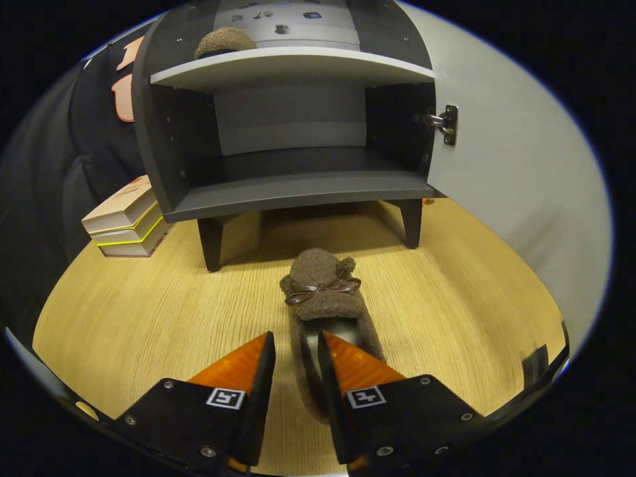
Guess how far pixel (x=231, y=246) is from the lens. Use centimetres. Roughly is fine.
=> 32 centimetres.
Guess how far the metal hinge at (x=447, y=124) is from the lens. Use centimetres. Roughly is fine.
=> 18 centimetres.
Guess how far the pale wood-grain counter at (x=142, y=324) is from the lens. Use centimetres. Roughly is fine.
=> 19 centimetres.
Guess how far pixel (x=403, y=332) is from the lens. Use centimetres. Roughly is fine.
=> 20 centimetres.
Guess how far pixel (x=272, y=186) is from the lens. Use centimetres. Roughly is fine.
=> 24 centimetres.
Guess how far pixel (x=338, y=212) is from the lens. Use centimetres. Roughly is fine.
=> 40 centimetres.
